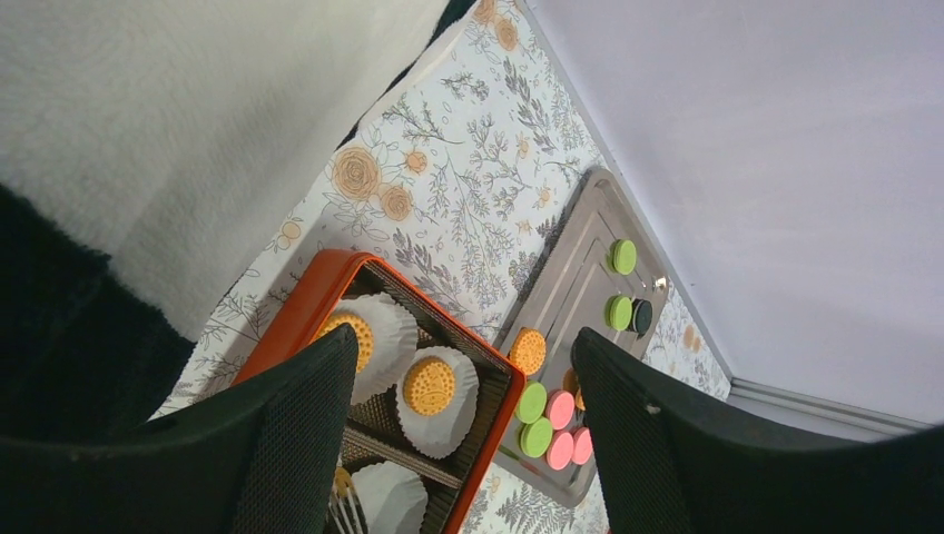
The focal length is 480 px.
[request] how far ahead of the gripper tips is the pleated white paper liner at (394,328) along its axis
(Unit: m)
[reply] 0.127m
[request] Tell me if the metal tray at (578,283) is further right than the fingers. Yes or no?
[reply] yes
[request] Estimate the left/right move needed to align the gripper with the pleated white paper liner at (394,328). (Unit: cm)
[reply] 6.1cm to the left
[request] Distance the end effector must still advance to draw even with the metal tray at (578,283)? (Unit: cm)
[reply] 26.9cm
